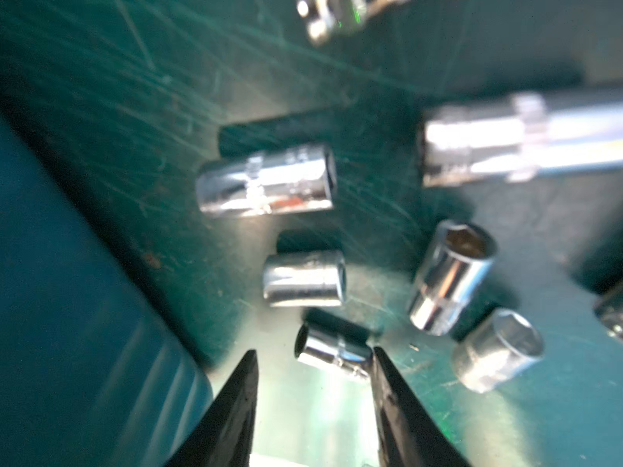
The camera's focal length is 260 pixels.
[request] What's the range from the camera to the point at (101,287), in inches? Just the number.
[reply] 2.8
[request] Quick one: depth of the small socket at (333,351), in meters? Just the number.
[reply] 0.087
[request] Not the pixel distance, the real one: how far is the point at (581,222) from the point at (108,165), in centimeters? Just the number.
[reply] 10.4
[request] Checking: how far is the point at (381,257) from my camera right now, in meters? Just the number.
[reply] 0.068
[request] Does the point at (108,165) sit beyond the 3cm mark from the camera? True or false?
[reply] true
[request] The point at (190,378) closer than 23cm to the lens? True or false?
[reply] true
